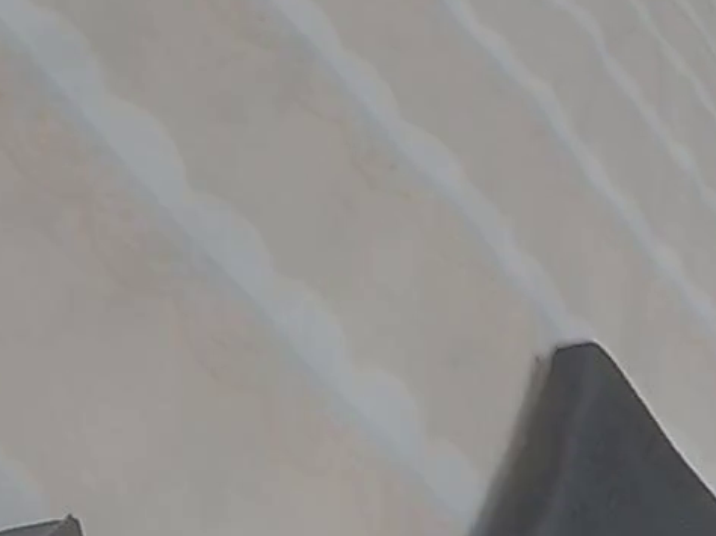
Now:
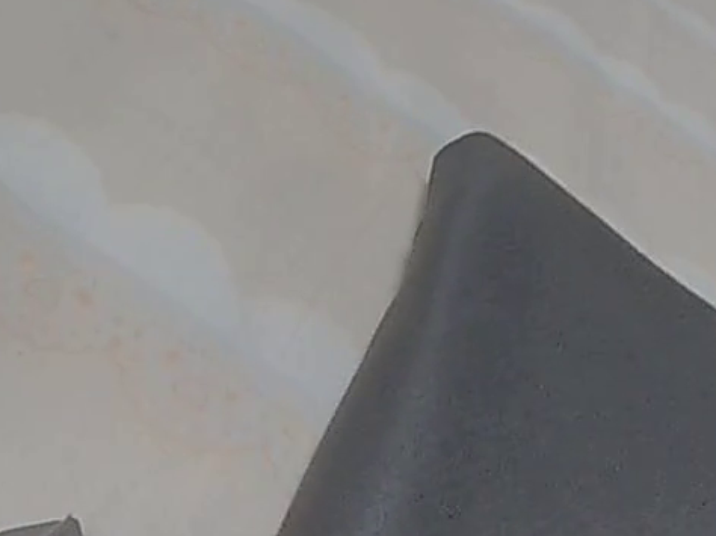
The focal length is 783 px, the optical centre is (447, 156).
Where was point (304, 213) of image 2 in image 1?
[465, 379]
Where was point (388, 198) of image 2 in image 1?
[514, 368]
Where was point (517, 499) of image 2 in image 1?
out of view
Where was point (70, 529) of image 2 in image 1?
out of view
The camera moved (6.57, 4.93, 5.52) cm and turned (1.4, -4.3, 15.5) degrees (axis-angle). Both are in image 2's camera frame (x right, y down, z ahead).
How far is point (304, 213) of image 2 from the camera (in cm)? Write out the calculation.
Match in image 1: (465, 379)
Lens distortion: small
With the camera's turn undone = (465, 379) rotated by (-1.4, 4.3, -15.5) degrees = (586, 380)
Disparity in x = 586 - 304 = 282 px
Pixels from centre = 586 - 447 = 139 px
Depth = (focal length * move right - pixels from centre * move ahead) / disparity = (783 * 6.57 - 139 * 5.52) / 282 = (5144.31 - 767.28) / 282 = 4377.03 / 282 = 15.5 cm
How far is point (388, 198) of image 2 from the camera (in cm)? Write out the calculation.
Match in image 1: (514, 368)
Lens distortion: small
With the camera's turn undone = (514, 368) rotated by (-1.4, 4.3, -15.5) degrees = (632, 357)
Disparity in x = 632 - 388 = 244 px
Pixels from centre = 632 - 447 = 185 px
Depth = (focal length * move right - pixels from centre * move ahead) / disparity = (783 * 6.57 - 185 * 5.52) / 244 = (5144.31 - 1021.2) / 244 = 4123.11 / 244 = 16.9 cm
